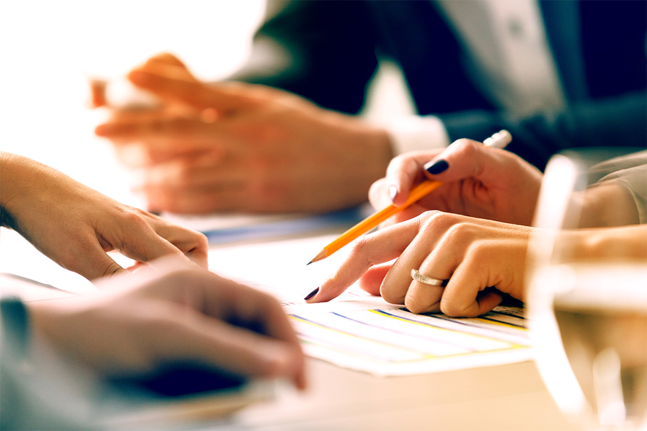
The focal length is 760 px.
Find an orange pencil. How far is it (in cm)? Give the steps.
Position in the image: (394, 209)
Endpoints: (306, 263), (508, 133)
Span in pixels = sqrt((508 - 306)^2 + (263 - 133)^2) = 240 px
Physical span ≈ 17.0 cm
Distance = focal length * physical span / span in pixels = 760 * 17.0 / 240 = 53.8 cm
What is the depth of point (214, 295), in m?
0.367
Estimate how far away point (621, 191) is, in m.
0.405
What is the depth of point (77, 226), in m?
0.476
